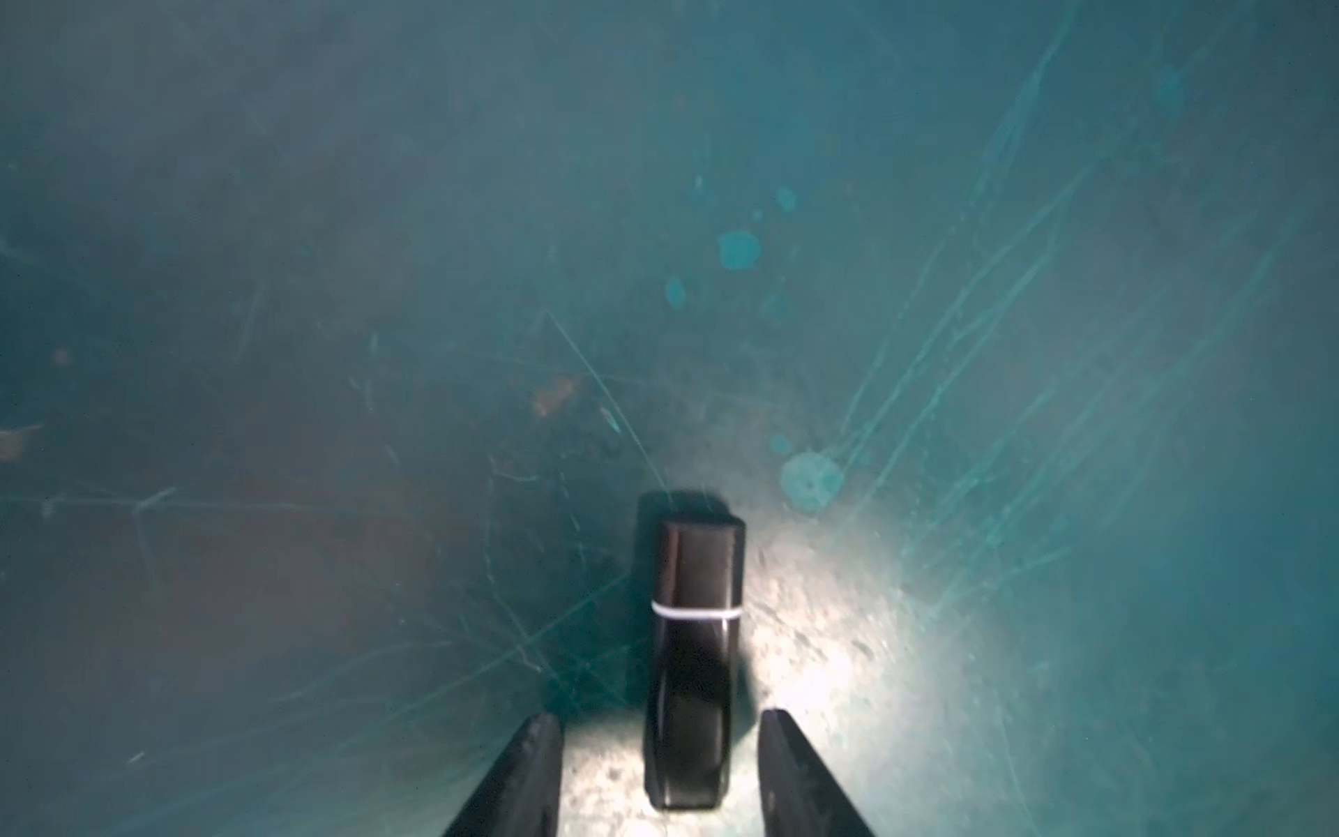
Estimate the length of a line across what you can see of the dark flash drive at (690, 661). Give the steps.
Physical size ≈ 1.7 cm
Opposite edges: (651, 660), (737, 664)
Size in pixels = √((737 − 651)² + (664 − 660)²) = 86 px
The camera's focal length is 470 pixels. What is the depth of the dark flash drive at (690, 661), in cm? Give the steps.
Distance = focal length × physical size ÷ size in pixels = 470 × 1.7 ÷ 86 = 9.3 cm
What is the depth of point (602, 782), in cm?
9.9
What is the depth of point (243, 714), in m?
0.091
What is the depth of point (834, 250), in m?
0.093
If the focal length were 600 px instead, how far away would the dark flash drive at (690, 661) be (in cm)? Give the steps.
Distance = focal length × physical size ÷ size in pixels = 600 × 1.7 ÷ 86 = 11.9 cm
